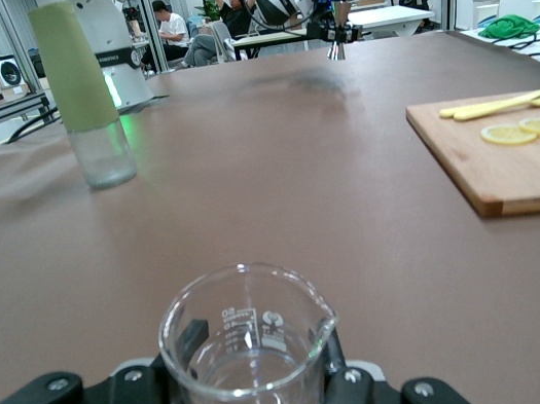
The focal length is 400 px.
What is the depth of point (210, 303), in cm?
15.3
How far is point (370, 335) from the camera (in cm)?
24.9
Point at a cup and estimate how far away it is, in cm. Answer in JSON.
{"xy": [249, 379], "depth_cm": 15.2}
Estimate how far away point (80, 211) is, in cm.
49.6
